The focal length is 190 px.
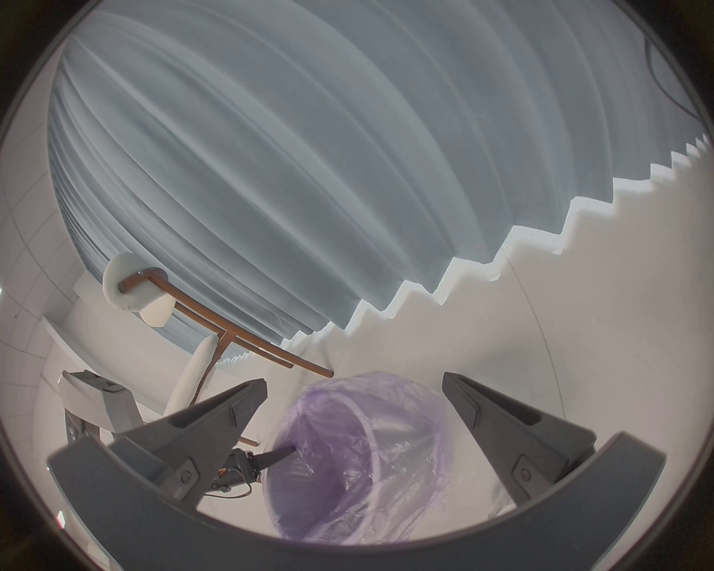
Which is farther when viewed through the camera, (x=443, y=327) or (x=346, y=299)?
(x=346, y=299)

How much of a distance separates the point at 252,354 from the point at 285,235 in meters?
1.244

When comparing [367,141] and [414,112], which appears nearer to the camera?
[414,112]

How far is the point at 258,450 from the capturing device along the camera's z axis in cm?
67.0

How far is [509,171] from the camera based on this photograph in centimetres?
33.1

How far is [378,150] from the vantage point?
380mm

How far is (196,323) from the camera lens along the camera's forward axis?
1.306 meters

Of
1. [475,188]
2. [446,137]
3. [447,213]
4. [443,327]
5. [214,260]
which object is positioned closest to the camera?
[446,137]

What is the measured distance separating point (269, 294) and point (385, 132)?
2.226 ft

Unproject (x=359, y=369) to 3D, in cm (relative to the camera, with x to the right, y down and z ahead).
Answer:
(0.9, 27.7, 61.4)

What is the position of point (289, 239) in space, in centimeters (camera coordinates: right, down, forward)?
(-22.8, -15.9, 62.5)

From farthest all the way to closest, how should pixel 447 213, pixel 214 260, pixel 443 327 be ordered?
pixel 214 260, pixel 443 327, pixel 447 213

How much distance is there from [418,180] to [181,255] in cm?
95.8

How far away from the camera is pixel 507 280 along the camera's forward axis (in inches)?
16.78

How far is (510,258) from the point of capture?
1.472ft

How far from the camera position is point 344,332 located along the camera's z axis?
79.1 centimetres

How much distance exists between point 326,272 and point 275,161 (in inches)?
16.10

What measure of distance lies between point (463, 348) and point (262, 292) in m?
0.725

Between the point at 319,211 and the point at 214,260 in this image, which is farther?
the point at 214,260

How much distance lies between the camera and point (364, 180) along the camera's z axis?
38.2cm

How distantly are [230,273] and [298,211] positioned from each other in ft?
1.366

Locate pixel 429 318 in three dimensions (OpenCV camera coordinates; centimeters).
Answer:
(21.6, 9.5, 54.4)

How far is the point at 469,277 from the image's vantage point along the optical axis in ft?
1.715
